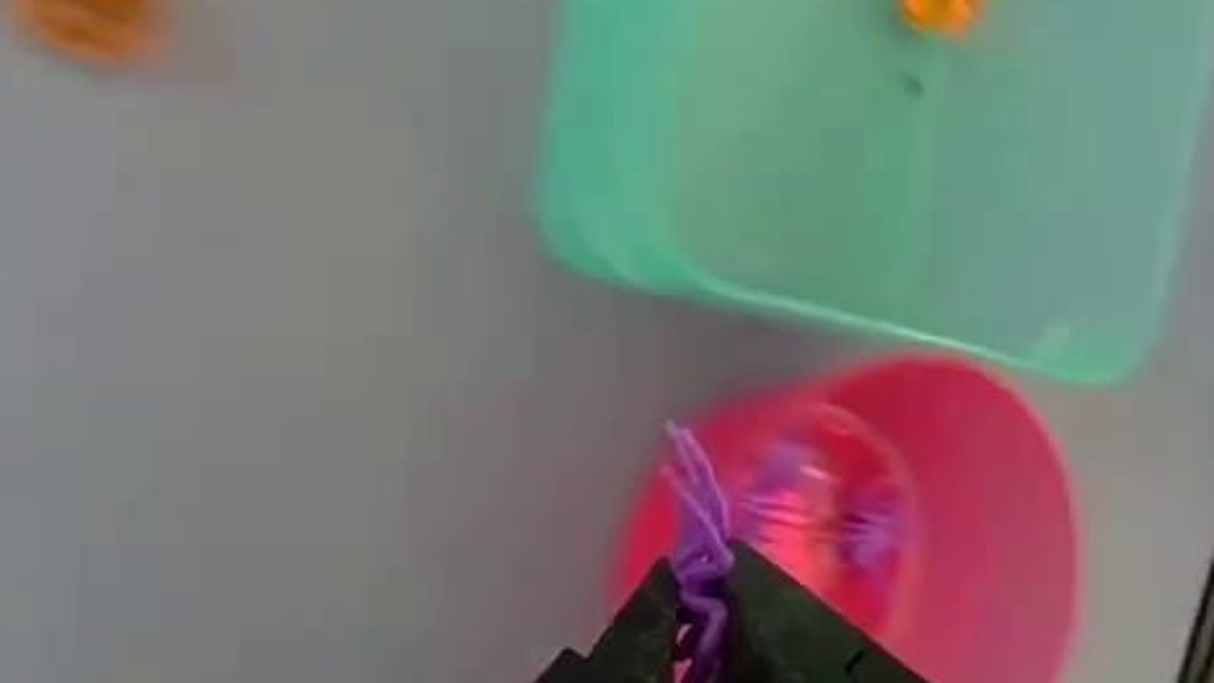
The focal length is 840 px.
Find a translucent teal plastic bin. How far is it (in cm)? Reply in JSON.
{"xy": [834, 169], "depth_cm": 22.0}
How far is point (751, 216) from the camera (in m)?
0.210
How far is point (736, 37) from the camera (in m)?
0.202
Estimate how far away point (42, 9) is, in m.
0.141
